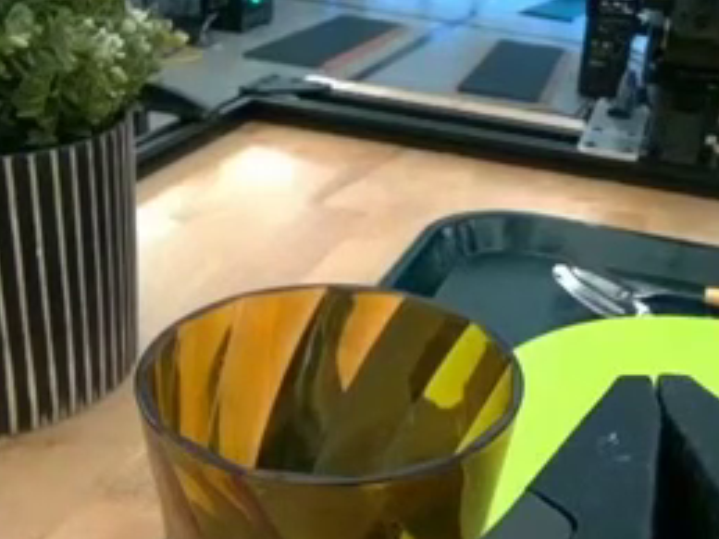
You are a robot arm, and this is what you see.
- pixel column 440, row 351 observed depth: 26 centimetres
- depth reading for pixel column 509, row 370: 23 centimetres
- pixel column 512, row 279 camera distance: 55 centimetres
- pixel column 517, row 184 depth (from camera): 73 centimetres
